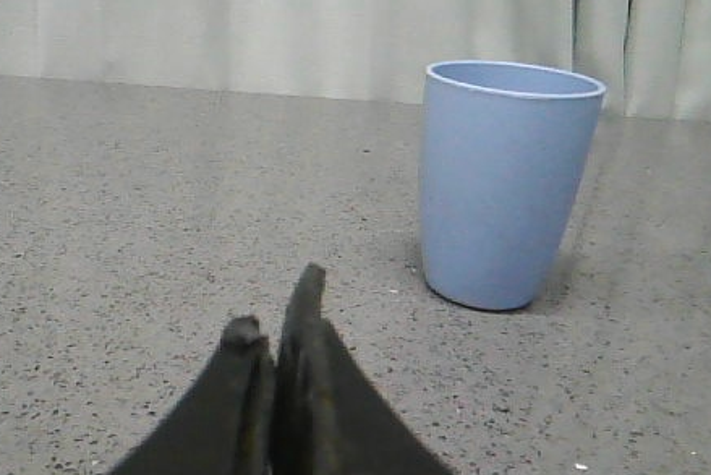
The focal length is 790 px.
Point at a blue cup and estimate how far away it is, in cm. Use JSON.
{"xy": [506, 182], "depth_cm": 34.0}
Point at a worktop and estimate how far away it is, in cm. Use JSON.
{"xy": [12, 265], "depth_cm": 38.4}
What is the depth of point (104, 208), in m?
0.46
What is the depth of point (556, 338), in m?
0.35
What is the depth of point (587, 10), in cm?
76.4
